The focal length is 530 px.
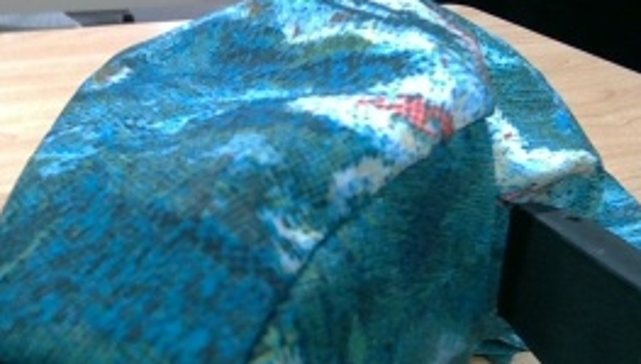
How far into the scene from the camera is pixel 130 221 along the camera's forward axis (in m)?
0.063

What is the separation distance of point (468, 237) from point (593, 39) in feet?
4.321

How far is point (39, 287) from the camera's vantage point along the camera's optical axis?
0.195ft

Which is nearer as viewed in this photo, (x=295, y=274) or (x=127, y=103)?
(x=295, y=274)

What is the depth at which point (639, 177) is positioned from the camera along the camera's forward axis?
1.051 ft

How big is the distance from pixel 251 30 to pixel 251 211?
0.156 ft

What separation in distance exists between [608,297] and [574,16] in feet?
4.428

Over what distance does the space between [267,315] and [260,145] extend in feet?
0.076

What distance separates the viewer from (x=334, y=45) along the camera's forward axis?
0.300ft

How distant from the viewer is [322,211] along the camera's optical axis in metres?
0.067

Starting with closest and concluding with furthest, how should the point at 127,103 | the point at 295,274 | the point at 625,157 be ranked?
1. the point at 295,274
2. the point at 127,103
3. the point at 625,157

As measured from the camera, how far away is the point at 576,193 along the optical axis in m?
0.127

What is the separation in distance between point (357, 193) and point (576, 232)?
4.7 centimetres

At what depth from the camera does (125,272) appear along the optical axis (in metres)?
0.059

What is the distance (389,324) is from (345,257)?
16 millimetres

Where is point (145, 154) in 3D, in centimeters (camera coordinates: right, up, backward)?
(-2.5, 0.4, -7.2)

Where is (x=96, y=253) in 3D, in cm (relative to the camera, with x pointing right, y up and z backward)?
(-2.7, -0.9, -6.1)

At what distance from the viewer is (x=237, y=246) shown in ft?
0.197

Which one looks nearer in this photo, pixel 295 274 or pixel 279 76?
pixel 295 274

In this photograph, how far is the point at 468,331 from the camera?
99 millimetres

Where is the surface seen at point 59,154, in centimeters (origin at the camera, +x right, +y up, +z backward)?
(-3.9, 0.4, -7.5)

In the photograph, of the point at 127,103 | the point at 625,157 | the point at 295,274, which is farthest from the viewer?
the point at 625,157

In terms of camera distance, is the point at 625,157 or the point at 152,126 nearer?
the point at 152,126
